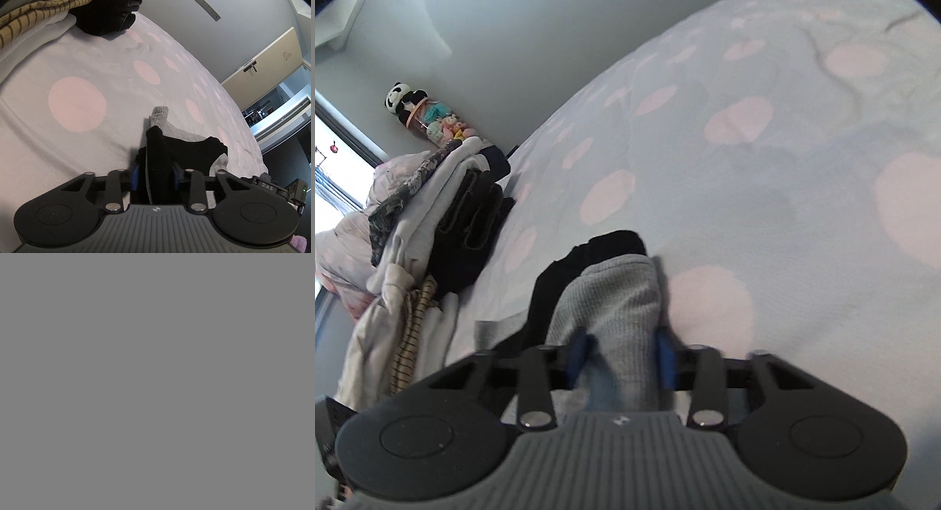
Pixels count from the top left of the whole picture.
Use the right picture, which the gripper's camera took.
Input: In this image, which is closer: the surface at column 547, row 31 or the panda-topped jar at column 421, row 117?
Output: surface at column 547, row 31
Input: In this image, which is closer: the surface at column 599, row 330 or the surface at column 708, row 114?
Output: surface at column 599, row 330
Input: In this image, which is closer: the surface at column 728, row 280 or the surface at column 387, row 314?
Output: surface at column 728, row 280
Input: In this image, which is closer: the surface at column 390, row 177 or the surface at column 656, row 106?
Output: surface at column 656, row 106
